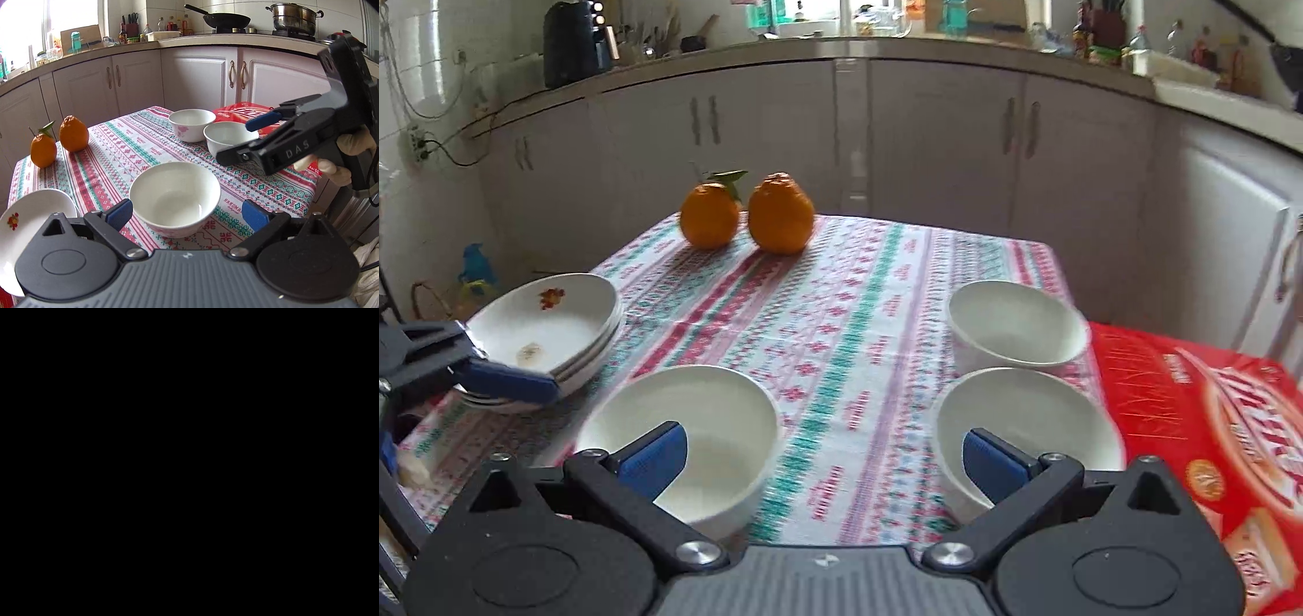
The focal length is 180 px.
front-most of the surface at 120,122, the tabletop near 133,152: the tabletop near 133,152
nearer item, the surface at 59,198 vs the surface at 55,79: the surface at 59,198
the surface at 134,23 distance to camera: 1167 millimetres
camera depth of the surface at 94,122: 1002 millimetres
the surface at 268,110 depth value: 625 millimetres
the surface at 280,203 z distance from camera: 246 millimetres
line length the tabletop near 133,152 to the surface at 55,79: 810 millimetres
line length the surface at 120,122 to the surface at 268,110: 546 millimetres
